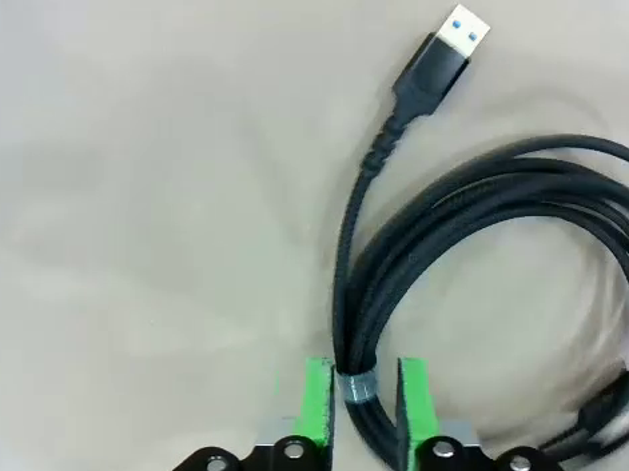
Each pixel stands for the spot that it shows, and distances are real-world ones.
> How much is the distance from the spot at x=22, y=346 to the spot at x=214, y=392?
Going straight from the spot at x=22, y=346 to the spot at x=214, y=392 covers 0.084 meters.
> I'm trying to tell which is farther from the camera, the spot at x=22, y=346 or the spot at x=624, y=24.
Between the spot at x=22, y=346 and the spot at x=624, y=24, the more distant from the lens is the spot at x=22, y=346.
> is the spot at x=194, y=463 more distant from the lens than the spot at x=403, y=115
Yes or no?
No
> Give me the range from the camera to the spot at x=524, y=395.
The estimated depth of the spot at x=524, y=395 from the camera is 0.175 meters.
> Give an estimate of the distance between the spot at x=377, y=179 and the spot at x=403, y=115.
A string stretched from the spot at x=377, y=179 to the spot at x=403, y=115 would measure 0.022 meters.
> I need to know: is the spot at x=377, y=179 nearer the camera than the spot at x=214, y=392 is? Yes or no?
Yes
